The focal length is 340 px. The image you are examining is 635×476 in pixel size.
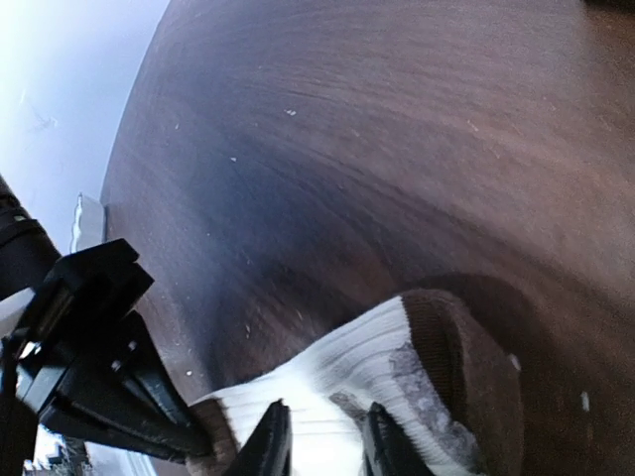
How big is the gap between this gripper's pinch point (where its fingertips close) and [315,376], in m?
0.018

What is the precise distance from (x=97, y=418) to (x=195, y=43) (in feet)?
1.040

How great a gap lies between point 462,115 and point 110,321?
0.514 ft

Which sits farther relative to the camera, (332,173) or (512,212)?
(332,173)

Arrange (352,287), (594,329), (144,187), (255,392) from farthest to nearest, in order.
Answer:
(144,187)
(255,392)
(352,287)
(594,329)

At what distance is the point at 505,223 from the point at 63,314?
146mm

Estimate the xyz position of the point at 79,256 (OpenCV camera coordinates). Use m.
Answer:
(-0.088, 0.007, 0.100)

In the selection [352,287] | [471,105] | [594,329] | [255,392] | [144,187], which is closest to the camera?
[594,329]

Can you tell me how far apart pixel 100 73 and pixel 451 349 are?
68.2 cm

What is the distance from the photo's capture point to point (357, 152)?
11.6 centimetres

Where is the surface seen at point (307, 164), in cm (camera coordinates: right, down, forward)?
(-0.6, -2.9, 13.3)

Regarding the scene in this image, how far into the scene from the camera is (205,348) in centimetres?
17.3

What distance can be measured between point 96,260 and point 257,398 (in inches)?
3.43

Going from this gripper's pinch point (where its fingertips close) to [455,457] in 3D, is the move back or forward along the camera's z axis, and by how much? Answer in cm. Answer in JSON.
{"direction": "back", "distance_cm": 2.4}

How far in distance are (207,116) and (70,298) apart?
158 mm

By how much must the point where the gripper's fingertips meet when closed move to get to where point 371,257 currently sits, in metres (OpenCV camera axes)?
(0.014, -0.048, 0.014)

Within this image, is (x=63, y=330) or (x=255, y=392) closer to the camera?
(x=63, y=330)

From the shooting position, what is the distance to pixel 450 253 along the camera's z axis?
0.087 m

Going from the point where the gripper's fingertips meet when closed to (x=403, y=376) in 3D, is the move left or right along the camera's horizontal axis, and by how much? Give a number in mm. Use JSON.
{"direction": "right", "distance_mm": 20}

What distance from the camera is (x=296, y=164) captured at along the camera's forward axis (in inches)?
5.44

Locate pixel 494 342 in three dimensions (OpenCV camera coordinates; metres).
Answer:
(0.043, 0.027, 0.075)

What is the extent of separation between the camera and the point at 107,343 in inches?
4.43

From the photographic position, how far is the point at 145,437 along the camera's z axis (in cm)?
11.5

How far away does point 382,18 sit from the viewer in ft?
0.378

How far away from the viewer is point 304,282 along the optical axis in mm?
125

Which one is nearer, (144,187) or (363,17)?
(363,17)

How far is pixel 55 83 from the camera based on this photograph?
0.436m
